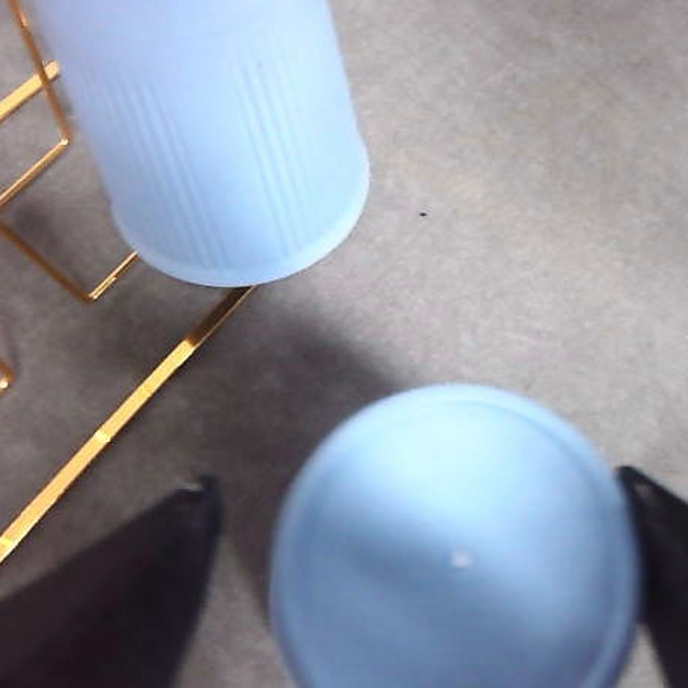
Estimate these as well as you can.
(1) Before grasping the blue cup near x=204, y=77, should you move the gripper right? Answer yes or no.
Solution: no
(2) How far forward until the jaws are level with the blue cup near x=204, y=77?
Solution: 0.06 m
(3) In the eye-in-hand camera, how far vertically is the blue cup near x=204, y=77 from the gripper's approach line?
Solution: up: 0.07 m
